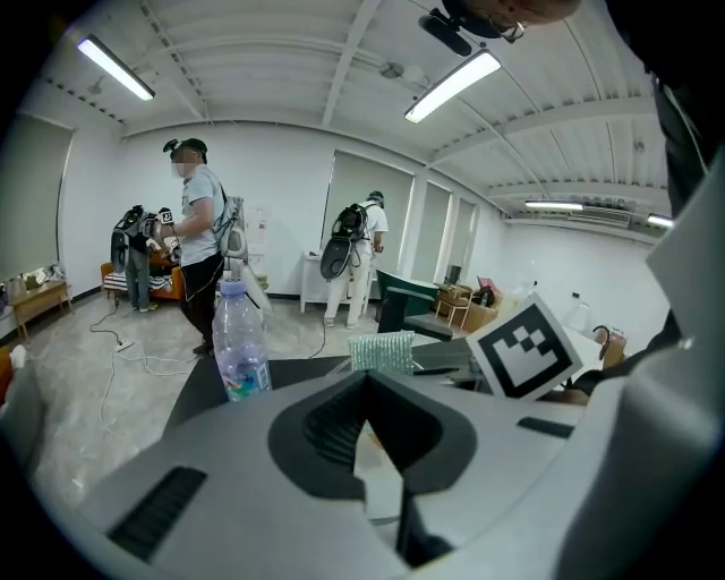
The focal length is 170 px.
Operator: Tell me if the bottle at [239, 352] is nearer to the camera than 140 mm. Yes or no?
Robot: No
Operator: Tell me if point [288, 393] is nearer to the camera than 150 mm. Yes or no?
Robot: Yes
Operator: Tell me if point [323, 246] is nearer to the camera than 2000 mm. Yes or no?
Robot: No
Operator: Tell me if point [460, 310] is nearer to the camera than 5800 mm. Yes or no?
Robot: Yes
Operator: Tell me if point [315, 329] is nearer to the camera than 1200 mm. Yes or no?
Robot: No
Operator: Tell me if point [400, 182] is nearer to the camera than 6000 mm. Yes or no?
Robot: Yes
